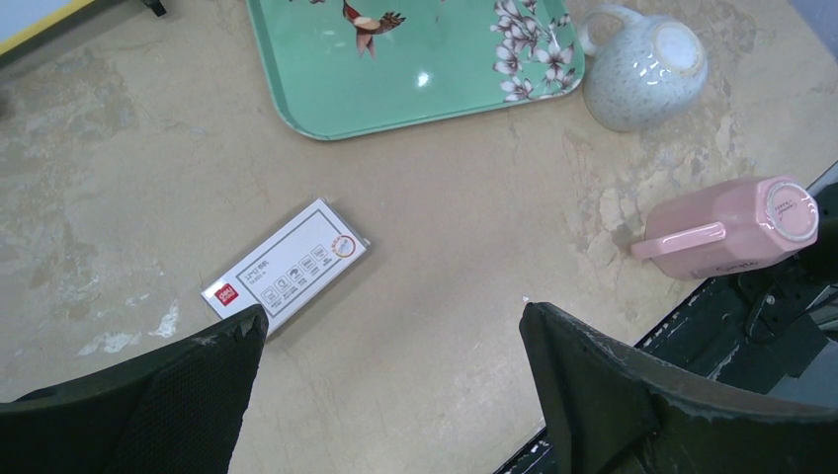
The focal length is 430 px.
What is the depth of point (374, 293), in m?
0.357
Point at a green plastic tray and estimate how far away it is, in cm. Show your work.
Location: (382, 64)
Opposite edges: (265, 70), (583, 70)
Size in pixels = 583 - 265 = 318 px
Real size ≈ 30.4 cm
Distance = focal length · real size / size in pixels = 430 · 30.4 / 318 = 41.1 cm
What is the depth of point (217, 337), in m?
0.113
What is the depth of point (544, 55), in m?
0.435
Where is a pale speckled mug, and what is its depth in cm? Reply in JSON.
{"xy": [647, 74], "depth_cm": 36.3}
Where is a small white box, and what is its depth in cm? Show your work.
Location: (306, 254)
Opposite edges: (264, 243), (310, 298)
Size in pixels = √((310 - 264)² + (298 - 243)²) = 72 px
Real size ≈ 5.3 cm
Distance = focal length · real size / size in pixels = 430 · 5.3 / 72 = 31.7 cm
